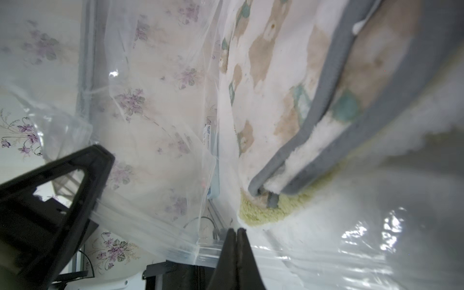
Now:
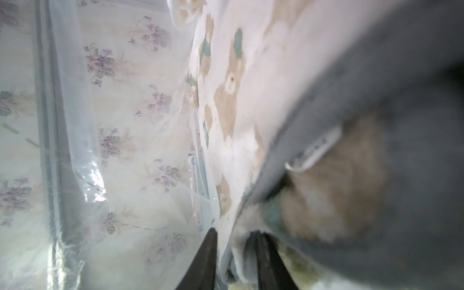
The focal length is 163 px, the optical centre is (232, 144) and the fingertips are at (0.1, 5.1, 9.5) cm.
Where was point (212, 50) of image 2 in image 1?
[251, 11]
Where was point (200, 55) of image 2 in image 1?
[238, 18]
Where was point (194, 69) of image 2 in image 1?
[228, 33]
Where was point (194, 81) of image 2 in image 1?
[226, 45]
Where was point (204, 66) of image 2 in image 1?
[240, 27]
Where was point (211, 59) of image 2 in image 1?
[249, 19]
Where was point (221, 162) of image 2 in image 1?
[247, 109]
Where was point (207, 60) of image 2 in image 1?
[244, 21]
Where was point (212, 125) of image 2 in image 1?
[240, 81]
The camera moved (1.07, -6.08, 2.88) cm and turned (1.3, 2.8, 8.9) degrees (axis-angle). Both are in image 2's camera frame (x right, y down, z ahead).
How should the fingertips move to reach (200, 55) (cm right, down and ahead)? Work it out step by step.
Match in image 1: (238, 18)
Lens distortion: small, but non-square pixels can throw off triangulation
Estimated depth ≈ 21.7 cm
Right of the camera ≈ -4.3 cm
Down from the camera ≈ -11.0 cm
Offset = (right, down, depth) - fingertips = (-4.3, -11.0, 21.7) - (0.1, 5.1, 9.5) = (-4.4, -16.1, 12.2) cm
Would closing now pinch that exact spot? no
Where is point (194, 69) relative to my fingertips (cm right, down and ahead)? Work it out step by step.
Match in image 1: (228, 33)
Lens distortion: small, but non-square pixels can throw off triangulation
Estimated depth ≈ 27.0 cm
Right of the camera ≈ -6.4 cm
Down from the camera ≈ -11.6 cm
Offset = (right, down, depth) - fingertips = (-6.4, -11.6, 27.0) - (0.1, 5.1, 9.5) = (-6.5, -16.7, 17.5) cm
Would closing now pinch that exact spot? no
